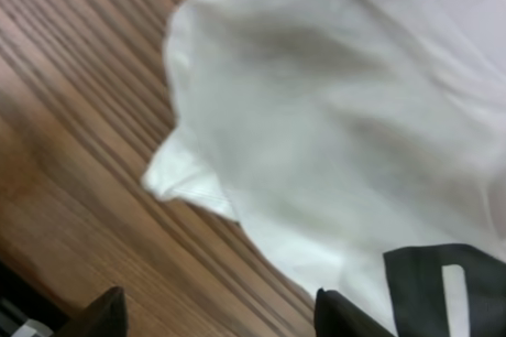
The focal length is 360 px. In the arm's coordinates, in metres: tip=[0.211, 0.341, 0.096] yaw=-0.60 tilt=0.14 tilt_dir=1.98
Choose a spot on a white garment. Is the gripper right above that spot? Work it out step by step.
White garment: pixel (377, 136)
Spot straight below the gripper: (252, 175)
Error right in the picture ≈ 0.060 m
Error up in the picture ≈ 0.024 m
Picture right, in the arm's axes = (cos(yaw), sin(yaw)) = (cos(-0.60), sin(-0.60)) = (0.825, -0.565)
Picture up, in the arm's axes = (-sin(yaw), cos(yaw)) = (0.565, 0.825)
Move = error right × picture right + error up × picture up = 0.060 × (0.825, -0.565) + 0.024 × (0.565, 0.825) = (0.063, -0.014) m
New position = tip + move = (0.211, 0.341) + (0.063, -0.014) = (0.274, 0.327) m
Distance to move = √(0.063² + (-0.014)²) = 0.065 m
Lined up (within 0.02 m)? 0.065 ≥ 0.02, so no
